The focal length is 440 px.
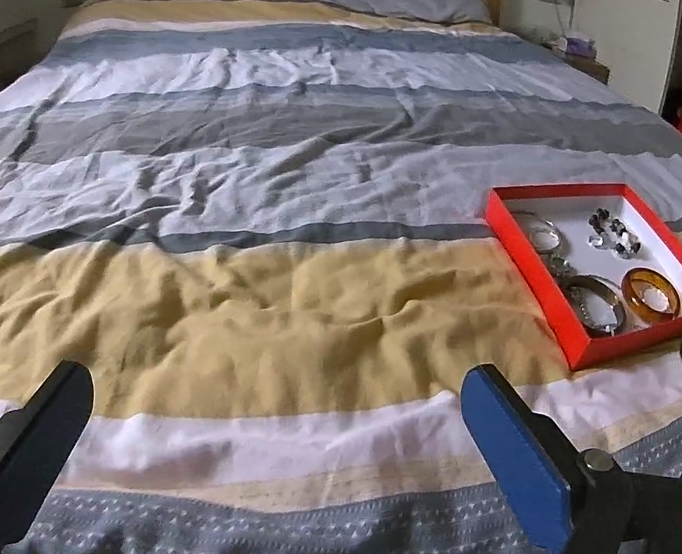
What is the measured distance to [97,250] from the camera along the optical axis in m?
0.354

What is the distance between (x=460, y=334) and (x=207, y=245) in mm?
235

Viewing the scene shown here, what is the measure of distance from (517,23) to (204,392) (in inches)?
89.68

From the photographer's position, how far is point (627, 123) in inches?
27.86

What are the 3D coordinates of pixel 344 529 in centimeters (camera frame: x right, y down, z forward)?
(0.6, 13.0, 19.8)

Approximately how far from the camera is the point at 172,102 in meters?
0.651

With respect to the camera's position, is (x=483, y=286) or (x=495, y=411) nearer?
(x=495, y=411)

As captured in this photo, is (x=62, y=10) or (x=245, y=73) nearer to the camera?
(x=245, y=73)

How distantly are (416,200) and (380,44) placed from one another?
79.7 cm

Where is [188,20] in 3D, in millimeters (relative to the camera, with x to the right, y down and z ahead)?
(-491, -862, 1215)

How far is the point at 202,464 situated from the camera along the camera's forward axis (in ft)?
0.744

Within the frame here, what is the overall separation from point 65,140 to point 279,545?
61.7 centimetres

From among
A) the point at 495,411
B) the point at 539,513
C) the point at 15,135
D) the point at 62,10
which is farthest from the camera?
the point at 62,10

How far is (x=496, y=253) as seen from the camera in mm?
390

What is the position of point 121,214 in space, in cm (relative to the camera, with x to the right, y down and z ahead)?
(-22.4, -6.3, 40.4)

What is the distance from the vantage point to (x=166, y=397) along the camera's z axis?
0.260m

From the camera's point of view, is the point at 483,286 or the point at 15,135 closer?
the point at 483,286

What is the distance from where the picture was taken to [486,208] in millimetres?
453

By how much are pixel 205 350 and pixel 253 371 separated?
0.131 feet

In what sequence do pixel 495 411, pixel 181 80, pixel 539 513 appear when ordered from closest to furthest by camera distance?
pixel 539 513
pixel 495 411
pixel 181 80

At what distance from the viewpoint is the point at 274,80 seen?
740 millimetres

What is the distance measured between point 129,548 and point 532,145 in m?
0.649

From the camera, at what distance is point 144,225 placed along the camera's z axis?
1.282 feet
